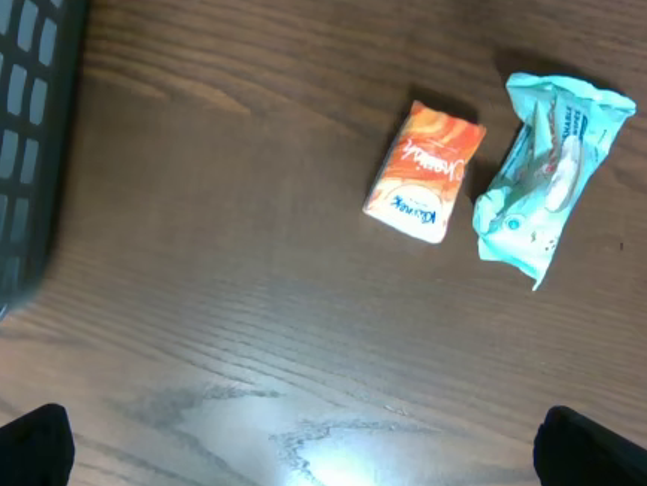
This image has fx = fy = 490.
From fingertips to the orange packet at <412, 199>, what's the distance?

My estimate: 0.214 meters.

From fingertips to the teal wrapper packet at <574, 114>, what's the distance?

My estimate: 0.261 meters.

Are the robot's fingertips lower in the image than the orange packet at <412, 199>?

Yes.

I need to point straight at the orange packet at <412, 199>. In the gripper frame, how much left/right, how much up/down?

The gripper should go 0.065 meters to the right and 0.020 meters down.

